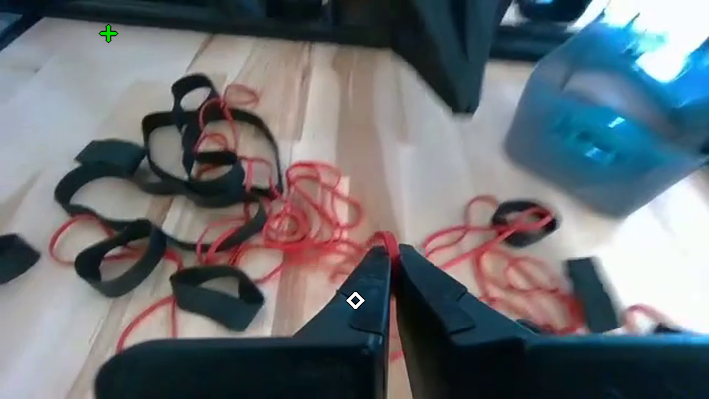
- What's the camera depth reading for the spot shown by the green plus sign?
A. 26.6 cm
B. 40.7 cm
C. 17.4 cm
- B. 40.7 cm
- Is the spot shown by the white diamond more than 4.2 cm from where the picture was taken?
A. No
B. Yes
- B. Yes
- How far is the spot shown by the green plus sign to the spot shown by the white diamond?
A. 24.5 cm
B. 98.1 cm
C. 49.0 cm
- C. 49.0 cm
